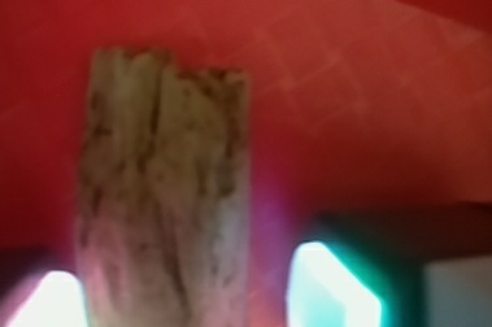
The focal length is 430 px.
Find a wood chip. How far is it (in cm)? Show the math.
Location: (165, 245)
Endpoints: (76, 239), (249, 235)
Apparent span = √((249 - 76)² + (239 - 235)²) = 173 px
Real span ≈ 2.1 cm
Distance = focal length · real span / apparent span = 430 · 2.1 / 173 = 5.2 cm
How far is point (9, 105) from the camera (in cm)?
6.0
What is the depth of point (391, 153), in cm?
6.5
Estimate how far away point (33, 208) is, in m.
0.061
